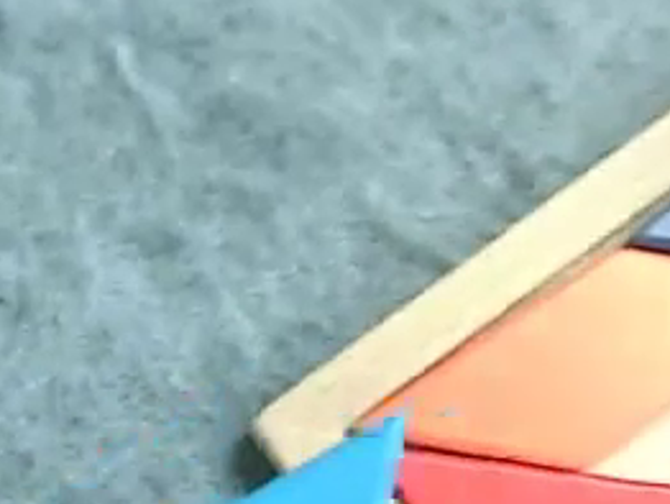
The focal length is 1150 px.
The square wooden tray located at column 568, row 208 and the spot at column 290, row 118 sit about 46 millimetres from each other.
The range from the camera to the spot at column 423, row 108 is 191 millimetres.
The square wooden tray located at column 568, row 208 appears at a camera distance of 181 millimetres.
